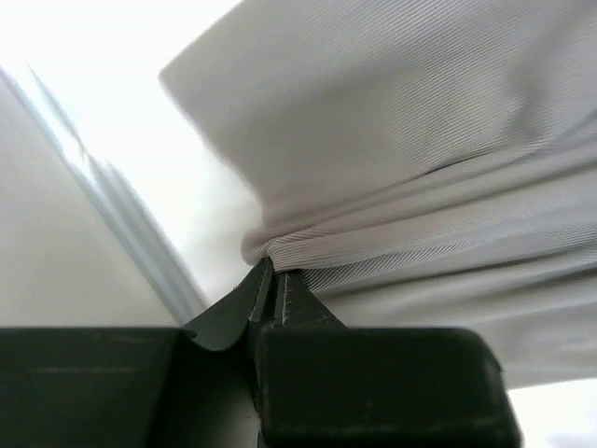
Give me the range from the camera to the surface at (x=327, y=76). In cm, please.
11 cm.
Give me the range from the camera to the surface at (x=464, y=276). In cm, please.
14 cm.
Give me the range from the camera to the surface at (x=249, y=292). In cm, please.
11 cm.
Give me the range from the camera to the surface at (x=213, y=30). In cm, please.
12 cm.
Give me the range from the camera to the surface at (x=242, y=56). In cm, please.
12 cm.
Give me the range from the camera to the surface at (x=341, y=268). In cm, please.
14 cm.
